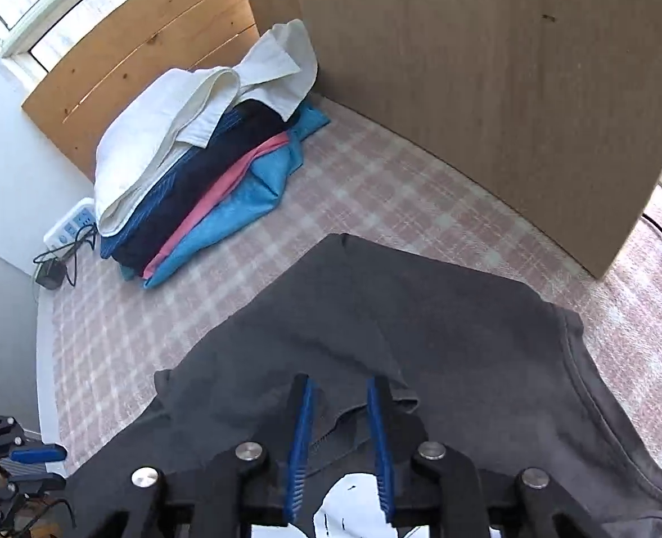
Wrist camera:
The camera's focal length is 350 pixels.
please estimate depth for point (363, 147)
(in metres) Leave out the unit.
0.305
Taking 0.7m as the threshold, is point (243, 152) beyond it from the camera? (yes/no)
no
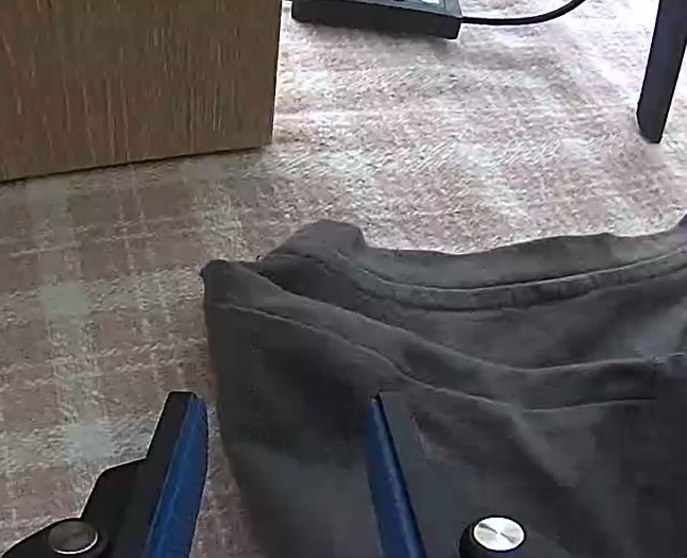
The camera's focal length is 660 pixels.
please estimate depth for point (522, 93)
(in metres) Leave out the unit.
0.270
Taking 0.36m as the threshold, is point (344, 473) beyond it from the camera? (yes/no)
no
